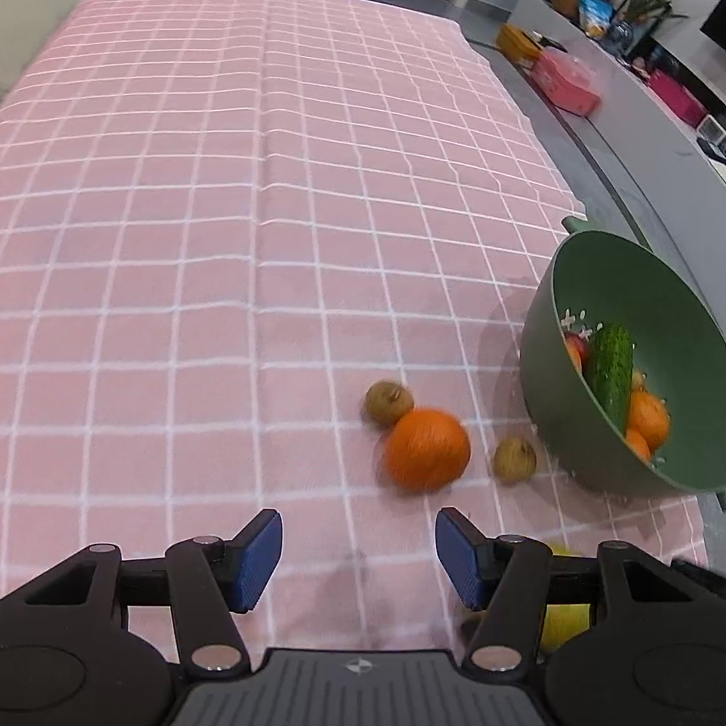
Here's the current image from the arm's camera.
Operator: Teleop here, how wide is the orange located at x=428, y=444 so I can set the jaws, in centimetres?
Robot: Approximately 4.4 cm.
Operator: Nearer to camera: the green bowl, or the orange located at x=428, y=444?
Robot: The orange.
